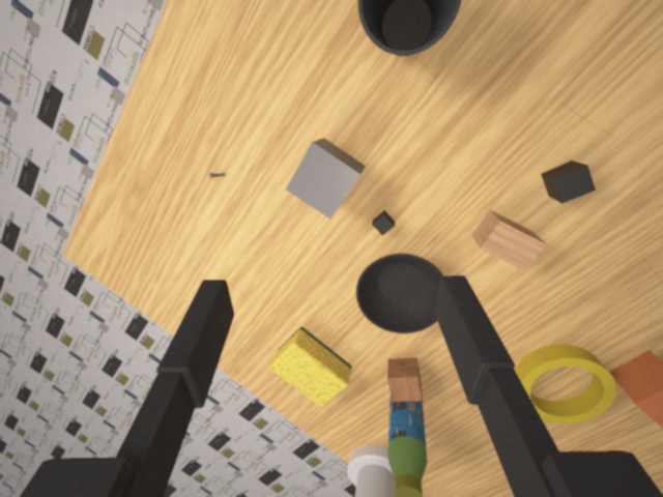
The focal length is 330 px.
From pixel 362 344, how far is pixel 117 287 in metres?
0.37

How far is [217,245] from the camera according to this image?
1.409ft

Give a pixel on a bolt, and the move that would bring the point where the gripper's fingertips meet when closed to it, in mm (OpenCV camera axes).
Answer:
(215, 175), offset (-136, -104, 261)

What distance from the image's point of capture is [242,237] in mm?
418

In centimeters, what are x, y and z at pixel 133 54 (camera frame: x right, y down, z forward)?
(-64.1, -62.8, 107.3)

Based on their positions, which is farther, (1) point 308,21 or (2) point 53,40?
(2) point 53,40

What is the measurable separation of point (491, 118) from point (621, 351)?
12.16 inches

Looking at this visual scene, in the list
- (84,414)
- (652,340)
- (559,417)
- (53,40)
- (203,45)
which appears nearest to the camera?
(203,45)

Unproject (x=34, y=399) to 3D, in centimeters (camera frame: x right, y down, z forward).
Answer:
(-170.5, 86.6, 190.5)

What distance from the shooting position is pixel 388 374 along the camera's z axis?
0.42 meters

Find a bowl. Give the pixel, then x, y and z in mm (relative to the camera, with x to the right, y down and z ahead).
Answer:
[399,293], at (82, 55, 402)

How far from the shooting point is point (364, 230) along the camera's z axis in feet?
1.26

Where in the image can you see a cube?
[324, 177]

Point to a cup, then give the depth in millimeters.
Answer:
(406, 23), 299 millimeters

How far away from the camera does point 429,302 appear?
0.39 meters

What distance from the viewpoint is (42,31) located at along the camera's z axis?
1.10 m

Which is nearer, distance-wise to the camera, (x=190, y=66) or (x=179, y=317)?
(x=190, y=66)

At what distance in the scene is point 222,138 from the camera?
1.229 ft

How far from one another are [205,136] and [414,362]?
1.231 feet

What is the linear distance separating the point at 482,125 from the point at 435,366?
29.7 centimetres

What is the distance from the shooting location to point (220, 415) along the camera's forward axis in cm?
165.9

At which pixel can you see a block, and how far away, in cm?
(383, 223), 35.8 cm
